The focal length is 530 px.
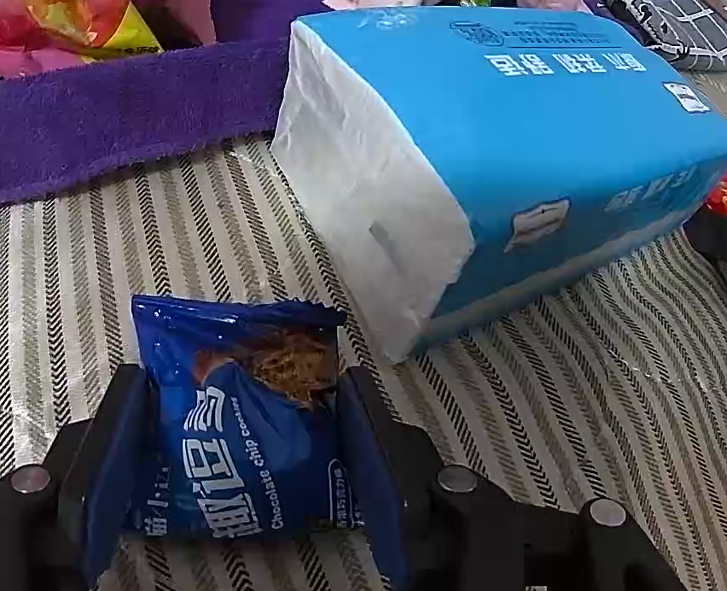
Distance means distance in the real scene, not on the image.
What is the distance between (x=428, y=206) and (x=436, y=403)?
56 millimetres

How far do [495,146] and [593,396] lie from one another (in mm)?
85

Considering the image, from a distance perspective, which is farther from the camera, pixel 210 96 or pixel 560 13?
pixel 560 13

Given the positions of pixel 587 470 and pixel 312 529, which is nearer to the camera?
pixel 312 529

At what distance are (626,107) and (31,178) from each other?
0.606 ft

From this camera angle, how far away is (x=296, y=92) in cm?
14.6

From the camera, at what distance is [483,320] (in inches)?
5.79

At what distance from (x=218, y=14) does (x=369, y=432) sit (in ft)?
0.70

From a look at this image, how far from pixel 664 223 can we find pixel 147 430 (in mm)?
184

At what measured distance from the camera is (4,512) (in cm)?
5.9

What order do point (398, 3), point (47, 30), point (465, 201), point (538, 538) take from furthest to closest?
point (398, 3)
point (47, 30)
point (465, 201)
point (538, 538)

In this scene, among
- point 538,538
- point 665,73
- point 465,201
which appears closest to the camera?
point 538,538

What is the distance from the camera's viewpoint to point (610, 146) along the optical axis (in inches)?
4.81

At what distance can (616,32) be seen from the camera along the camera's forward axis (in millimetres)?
174

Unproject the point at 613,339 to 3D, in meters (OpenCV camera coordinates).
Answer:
(0.086, 0.016, 0.163)

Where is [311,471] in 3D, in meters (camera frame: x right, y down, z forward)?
(-0.010, 0.037, 0.105)

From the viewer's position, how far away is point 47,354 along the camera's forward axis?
0.12 m

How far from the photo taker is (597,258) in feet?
0.53

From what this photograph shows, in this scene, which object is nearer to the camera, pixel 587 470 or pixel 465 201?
pixel 465 201

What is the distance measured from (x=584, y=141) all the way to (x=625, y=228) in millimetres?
43

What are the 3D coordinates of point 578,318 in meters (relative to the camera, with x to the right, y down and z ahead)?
(0.072, 0.009, 0.165)

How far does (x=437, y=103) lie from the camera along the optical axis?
11.3cm

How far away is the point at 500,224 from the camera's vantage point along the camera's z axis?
0.328 ft
